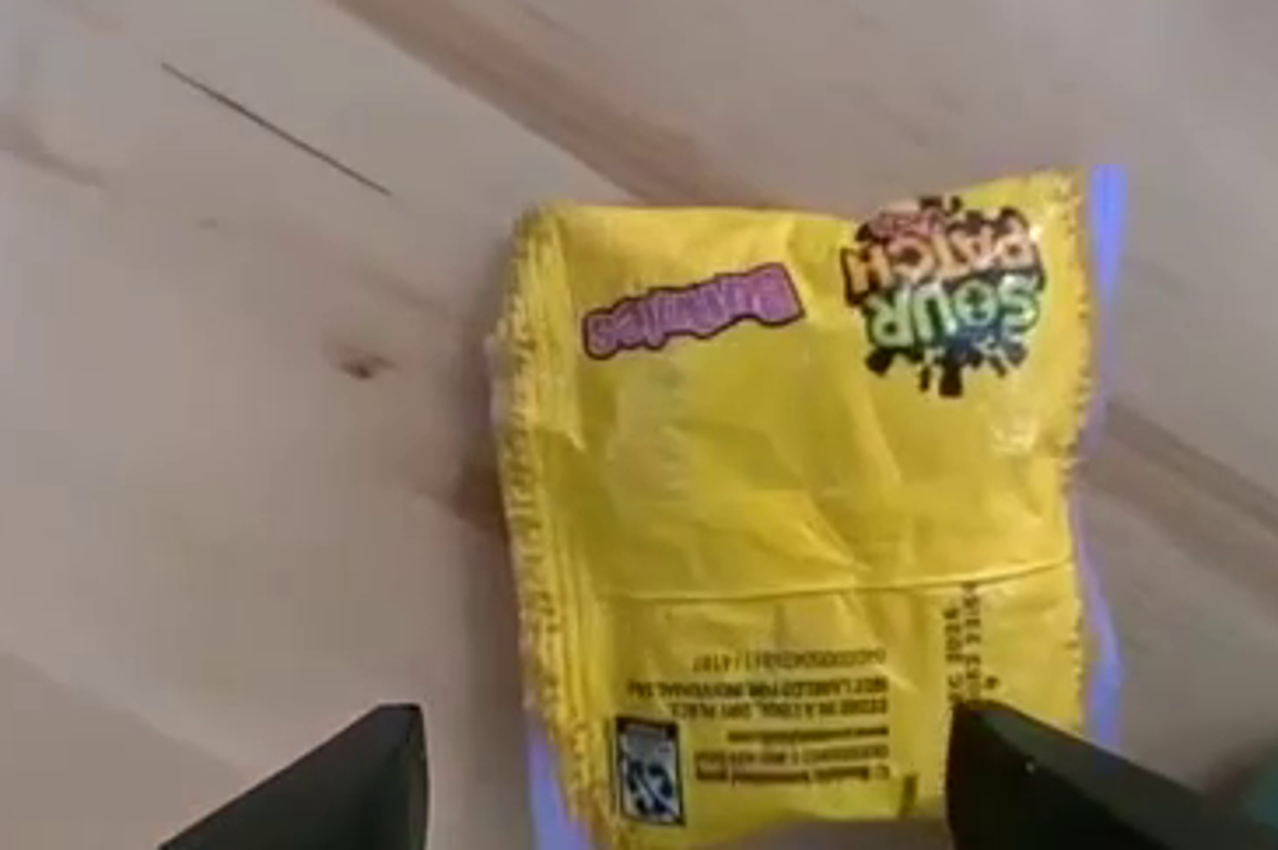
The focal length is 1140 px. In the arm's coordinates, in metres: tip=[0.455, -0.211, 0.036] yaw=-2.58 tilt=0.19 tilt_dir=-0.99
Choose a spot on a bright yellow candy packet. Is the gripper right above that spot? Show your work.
Bright yellow candy packet: at (803, 557)
Going straight down, the gripper lands at: (689, 689)
Gap right in the image ≈ 0.013 m
Gap up in the image ≈ 0.015 m
Image right, in the arm's axes = (cos(yaw), sin(yaw)) = (cos(-2.58), sin(-2.58)) = (-0.846, -0.533)
Image up, in the arm's axes = (-sin(yaw), cos(yaw)) = (0.533, -0.846)
Move = gap right × image right + gap up × image up = 0.013 × (-0.846, -0.533) + 0.015 × (0.533, -0.846) = (-0.003, -0.020) m
New position = tip + move = (0.455, -0.211) + (-0.003, -0.020) = (0.452, -0.231) m
Distance to move = √((-0.003)² + (-0.020)²) = 0.02022 m
Lined up (within 0.02 m)? 0.02022 ≥ 0.02, so no
